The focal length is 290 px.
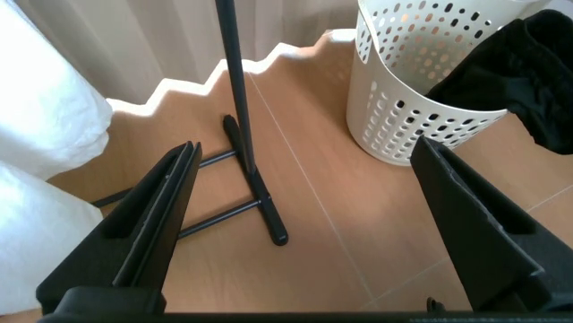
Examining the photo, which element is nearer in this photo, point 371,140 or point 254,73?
point 371,140

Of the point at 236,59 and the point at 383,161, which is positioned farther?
the point at 383,161

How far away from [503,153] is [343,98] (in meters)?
0.508

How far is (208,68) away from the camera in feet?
2.933

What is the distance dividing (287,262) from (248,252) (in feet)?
0.325

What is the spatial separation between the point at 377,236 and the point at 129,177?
0.676 meters

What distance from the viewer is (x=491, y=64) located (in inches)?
23.36

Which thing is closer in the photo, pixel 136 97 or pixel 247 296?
pixel 247 296

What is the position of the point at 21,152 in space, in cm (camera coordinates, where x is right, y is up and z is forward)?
(-36.5, 1.1, 40.6)

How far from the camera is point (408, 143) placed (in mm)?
706

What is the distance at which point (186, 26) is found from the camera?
28.87 inches

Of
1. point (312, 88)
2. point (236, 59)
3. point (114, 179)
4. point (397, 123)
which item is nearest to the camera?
point (236, 59)

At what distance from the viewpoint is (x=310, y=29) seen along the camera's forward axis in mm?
952

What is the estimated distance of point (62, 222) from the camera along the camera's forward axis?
392 millimetres

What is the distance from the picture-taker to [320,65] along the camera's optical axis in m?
1.014

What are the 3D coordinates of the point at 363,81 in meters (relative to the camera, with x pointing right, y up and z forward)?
(0.181, 0.177, 0.654)

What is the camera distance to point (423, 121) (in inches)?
23.76

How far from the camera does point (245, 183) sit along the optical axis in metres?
0.800

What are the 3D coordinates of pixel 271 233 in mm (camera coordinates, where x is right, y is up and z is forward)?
(-27, -179, 717)

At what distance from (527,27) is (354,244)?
563 mm

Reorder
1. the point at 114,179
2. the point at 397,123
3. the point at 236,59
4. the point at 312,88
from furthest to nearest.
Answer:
1. the point at 312,88
2. the point at 114,179
3. the point at 397,123
4. the point at 236,59

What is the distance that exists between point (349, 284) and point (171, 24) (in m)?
0.763

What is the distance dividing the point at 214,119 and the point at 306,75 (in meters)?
0.344
